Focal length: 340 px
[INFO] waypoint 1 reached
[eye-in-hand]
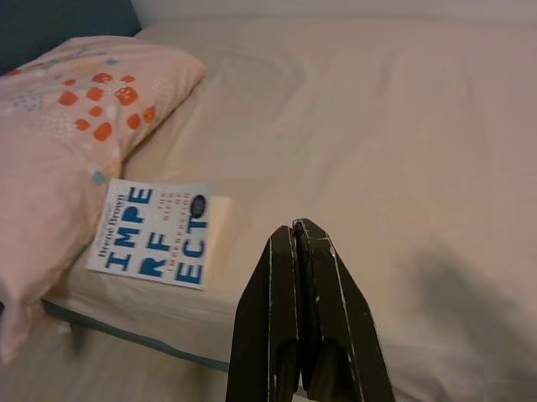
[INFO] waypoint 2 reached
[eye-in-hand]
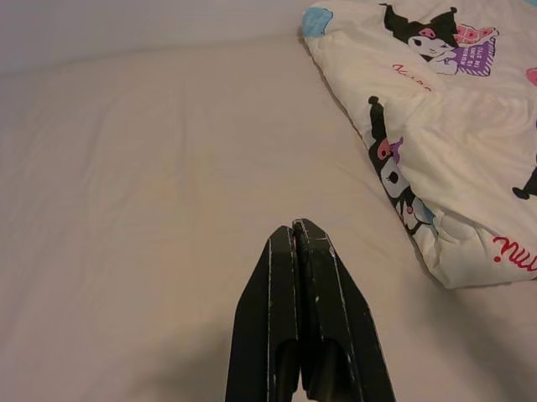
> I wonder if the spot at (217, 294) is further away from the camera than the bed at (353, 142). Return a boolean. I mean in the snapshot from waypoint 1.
false
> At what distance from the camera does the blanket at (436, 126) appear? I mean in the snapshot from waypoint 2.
0.47 m or so.
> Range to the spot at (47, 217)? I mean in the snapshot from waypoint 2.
Depth: 0.49 m.
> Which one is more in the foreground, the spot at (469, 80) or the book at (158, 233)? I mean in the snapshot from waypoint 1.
The book at (158, 233) is the nearer one.
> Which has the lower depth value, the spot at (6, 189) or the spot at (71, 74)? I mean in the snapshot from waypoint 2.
Should be the spot at (6, 189).
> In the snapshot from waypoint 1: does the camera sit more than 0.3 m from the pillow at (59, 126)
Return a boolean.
true
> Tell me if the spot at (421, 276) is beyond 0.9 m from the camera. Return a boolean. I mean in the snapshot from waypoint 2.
false
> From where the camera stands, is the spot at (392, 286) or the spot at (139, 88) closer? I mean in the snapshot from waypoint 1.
Looks like the spot at (392, 286).
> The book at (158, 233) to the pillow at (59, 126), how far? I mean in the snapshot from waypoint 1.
Somewhere around 0.24 m.
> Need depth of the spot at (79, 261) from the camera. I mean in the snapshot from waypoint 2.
Close to 0.45 m.
